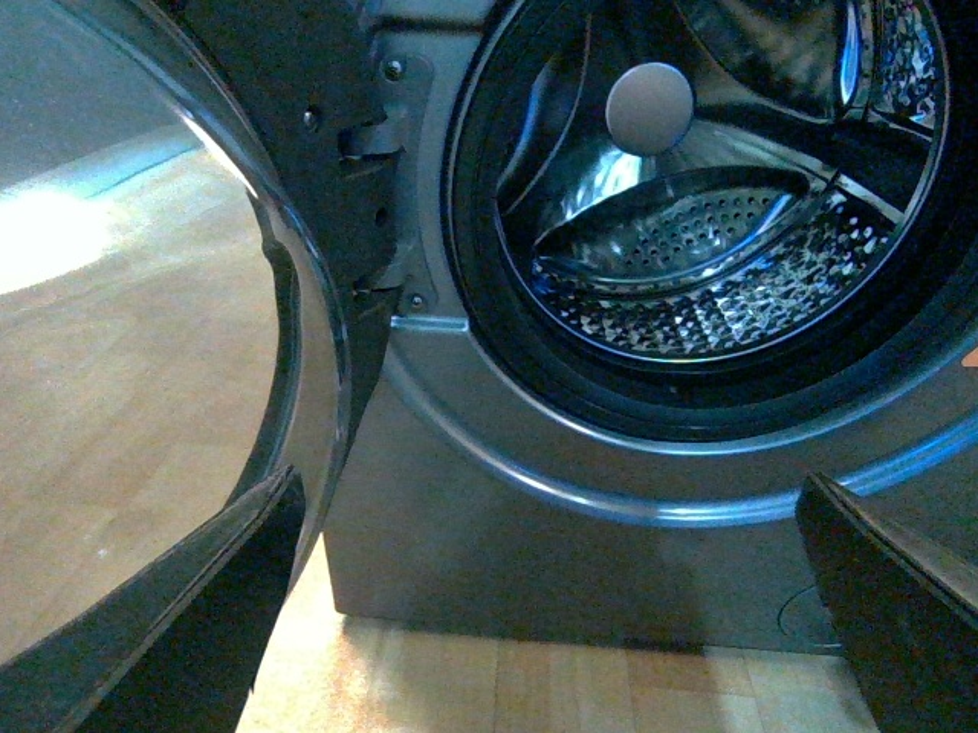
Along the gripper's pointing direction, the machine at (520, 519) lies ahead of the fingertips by 32 centimetres.
